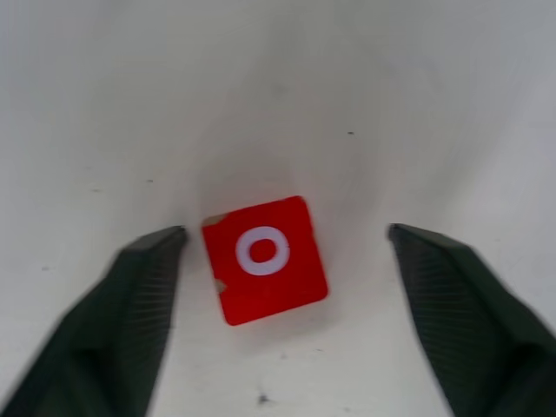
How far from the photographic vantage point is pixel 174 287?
0.292ft

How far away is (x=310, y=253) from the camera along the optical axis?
0.330ft

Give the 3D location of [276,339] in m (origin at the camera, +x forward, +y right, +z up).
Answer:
(0.106, 0.001, -0.041)

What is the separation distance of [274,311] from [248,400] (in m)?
0.030

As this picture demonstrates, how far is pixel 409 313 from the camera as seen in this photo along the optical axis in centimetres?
9.0

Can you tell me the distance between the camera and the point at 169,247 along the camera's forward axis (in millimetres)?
85

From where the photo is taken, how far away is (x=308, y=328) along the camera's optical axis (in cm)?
10.6

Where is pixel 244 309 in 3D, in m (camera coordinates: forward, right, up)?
(0.095, -0.008, -0.028)

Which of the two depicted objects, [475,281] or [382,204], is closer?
[475,281]

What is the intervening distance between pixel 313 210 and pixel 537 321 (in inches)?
2.54

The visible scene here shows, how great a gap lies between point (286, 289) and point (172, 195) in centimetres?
4.6

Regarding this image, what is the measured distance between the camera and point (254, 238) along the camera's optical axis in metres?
0.097

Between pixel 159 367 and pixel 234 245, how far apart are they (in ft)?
0.115

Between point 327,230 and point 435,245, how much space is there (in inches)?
1.55

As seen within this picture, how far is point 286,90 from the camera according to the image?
11.1 centimetres

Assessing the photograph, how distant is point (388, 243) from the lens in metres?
0.109

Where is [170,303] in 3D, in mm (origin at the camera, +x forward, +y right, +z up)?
(87, -26, -24)

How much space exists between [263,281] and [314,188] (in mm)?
35

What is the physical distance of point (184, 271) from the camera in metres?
0.109

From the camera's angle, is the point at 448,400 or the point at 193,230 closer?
the point at 448,400
